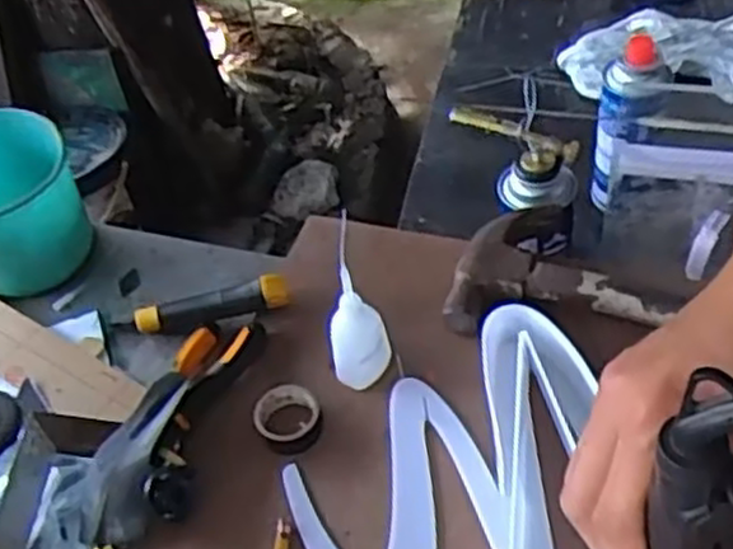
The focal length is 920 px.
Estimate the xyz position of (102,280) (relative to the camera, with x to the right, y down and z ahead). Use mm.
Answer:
(-220, 5, 775)

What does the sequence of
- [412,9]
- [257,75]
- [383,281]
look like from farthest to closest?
[412,9] > [257,75] > [383,281]

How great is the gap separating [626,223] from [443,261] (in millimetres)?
167

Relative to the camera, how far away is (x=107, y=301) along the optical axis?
2.496ft

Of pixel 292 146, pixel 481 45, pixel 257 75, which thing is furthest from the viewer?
pixel 257 75

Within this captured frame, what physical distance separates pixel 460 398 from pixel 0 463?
323 millimetres

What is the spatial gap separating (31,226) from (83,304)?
0.081m

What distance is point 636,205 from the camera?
74.9 cm

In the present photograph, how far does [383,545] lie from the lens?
572mm

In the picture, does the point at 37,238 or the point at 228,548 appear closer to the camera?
the point at 228,548

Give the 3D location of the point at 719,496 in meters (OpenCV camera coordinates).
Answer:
(0.118, 0.074, 0.306)

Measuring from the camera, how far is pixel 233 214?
1.735 meters

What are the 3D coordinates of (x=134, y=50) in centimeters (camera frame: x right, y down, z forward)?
(-39.2, -37.9, 158.0)

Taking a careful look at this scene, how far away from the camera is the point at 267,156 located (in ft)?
5.767

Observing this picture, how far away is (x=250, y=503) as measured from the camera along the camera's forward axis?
1.960ft

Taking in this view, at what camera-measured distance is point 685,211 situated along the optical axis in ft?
2.405

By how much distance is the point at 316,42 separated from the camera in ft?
6.621

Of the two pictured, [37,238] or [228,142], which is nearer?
[37,238]

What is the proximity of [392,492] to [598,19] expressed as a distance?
32.41 inches

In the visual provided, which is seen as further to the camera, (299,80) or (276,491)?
(299,80)

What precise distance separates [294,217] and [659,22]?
0.764 meters

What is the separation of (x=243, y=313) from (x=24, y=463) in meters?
0.186

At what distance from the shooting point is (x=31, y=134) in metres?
0.762
